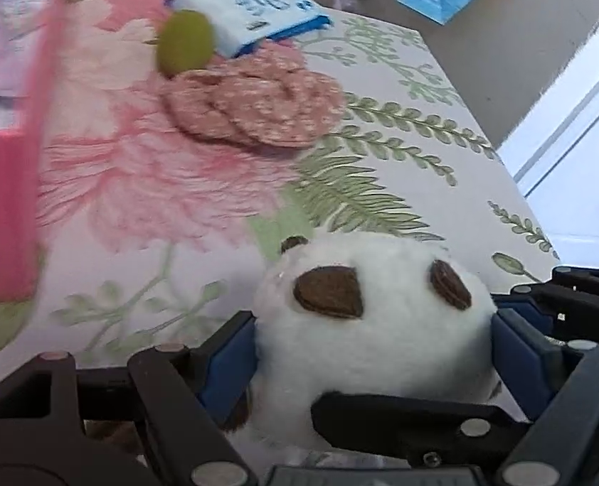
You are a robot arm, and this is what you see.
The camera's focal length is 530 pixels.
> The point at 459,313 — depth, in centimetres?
I'd say 13.7 centimetres.
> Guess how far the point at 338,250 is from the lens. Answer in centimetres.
15.8 centimetres or so.
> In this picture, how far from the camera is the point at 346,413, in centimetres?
12.5 centimetres from the camera.
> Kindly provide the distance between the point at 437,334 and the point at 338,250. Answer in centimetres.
Looks like 4.1 centimetres.
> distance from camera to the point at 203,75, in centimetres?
It's roughly 31.0 centimetres from the lens.
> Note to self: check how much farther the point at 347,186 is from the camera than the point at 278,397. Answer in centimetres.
Around 20.3 centimetres, I think.
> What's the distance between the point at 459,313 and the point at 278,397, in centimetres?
Straight line: 5.4 centimetres.
